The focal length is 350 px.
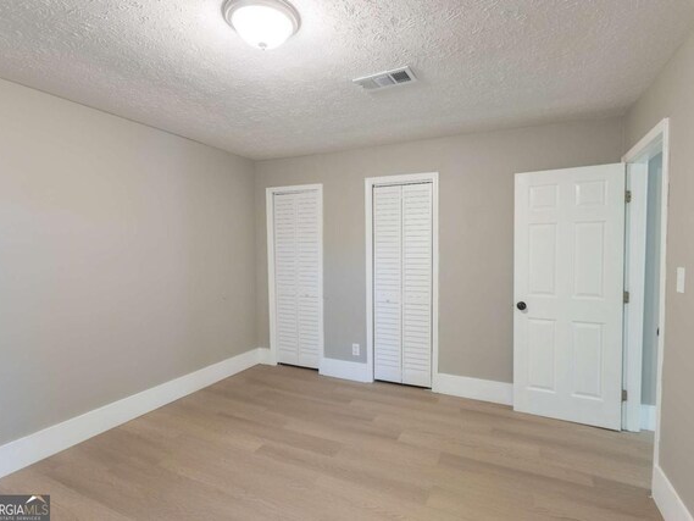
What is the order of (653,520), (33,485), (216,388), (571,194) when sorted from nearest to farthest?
1. (653,520)
2. (33,485)
3. (571,194)
4. (216,388)

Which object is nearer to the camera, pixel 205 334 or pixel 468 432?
pixel 468 432

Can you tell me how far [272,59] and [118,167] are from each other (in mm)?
1691

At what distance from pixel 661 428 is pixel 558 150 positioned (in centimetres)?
208

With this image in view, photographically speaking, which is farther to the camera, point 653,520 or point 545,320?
point 545,320

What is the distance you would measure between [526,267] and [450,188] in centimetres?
97

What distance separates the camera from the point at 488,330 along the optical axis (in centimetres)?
311

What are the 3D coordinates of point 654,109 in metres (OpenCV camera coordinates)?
(1.85, -0.91, 2.02)

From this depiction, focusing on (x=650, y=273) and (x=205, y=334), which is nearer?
(x=650, y=273)

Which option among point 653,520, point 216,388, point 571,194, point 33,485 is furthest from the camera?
point 216,388

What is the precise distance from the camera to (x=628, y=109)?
2.48m

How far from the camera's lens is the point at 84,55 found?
1.90 m

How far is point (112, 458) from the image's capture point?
7.82 feet

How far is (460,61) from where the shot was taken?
6.18 ft

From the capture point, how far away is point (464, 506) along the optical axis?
1.86m

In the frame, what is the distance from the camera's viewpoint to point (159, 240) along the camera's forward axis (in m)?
3.12

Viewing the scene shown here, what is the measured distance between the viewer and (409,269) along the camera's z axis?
3.46 metres

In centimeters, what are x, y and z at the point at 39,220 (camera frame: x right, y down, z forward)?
(-199, -26, 237)

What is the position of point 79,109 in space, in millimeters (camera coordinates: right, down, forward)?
(-1879, -1069, 2558)

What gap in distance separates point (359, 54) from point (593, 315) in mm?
2484

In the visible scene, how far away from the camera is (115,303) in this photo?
280cm

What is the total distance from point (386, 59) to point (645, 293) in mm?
2513

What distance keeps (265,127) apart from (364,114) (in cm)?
88
